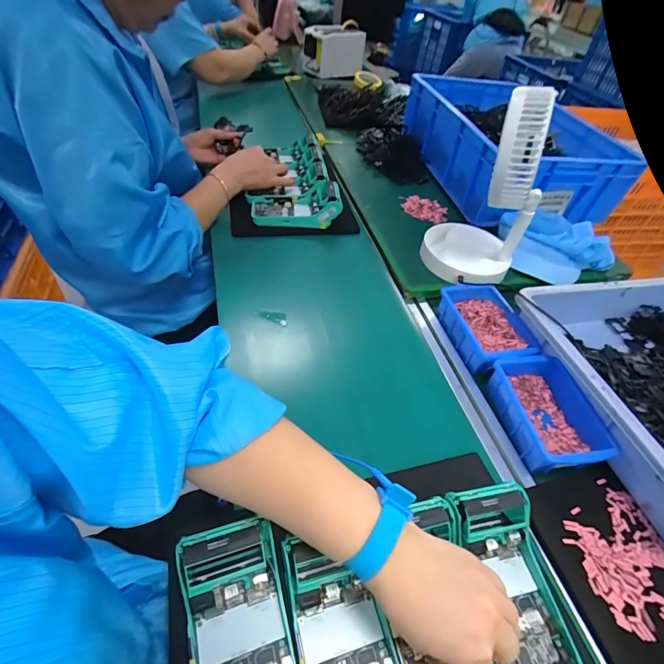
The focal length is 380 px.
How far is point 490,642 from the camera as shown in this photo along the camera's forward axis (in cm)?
25.4

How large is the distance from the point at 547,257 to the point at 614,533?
46.3 cm

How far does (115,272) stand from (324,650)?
0.559 m

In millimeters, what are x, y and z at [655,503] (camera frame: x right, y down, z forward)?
(343, 182, 401)

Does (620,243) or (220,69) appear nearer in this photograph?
(220,69)

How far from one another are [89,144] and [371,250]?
18.85 inches

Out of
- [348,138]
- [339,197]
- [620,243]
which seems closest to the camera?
[339,197]

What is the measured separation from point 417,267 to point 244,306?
38.1 cm

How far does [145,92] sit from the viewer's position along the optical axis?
1.845ft

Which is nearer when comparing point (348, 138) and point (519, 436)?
point (519, 436)

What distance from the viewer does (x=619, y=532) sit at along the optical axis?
1.327 feet

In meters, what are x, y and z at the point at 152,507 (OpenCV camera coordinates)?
(-0.118, 0.115, 0.248)

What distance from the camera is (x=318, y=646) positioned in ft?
1.016

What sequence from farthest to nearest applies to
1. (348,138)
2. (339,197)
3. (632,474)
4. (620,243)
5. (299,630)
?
(620,243) → (348,138) → (339,197) → (632,474) → (299,630)

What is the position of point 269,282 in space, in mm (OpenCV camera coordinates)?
(-130, -104, 791)

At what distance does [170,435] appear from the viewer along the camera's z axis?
0.244 m

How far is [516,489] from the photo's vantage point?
0.360 m

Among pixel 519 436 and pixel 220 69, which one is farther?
pixel 220 69

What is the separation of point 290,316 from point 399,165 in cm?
44.1

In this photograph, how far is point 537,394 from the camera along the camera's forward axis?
0.513m

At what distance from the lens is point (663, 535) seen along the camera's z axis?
394 millimetres

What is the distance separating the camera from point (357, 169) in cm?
88.4

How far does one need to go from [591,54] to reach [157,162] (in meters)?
1.527
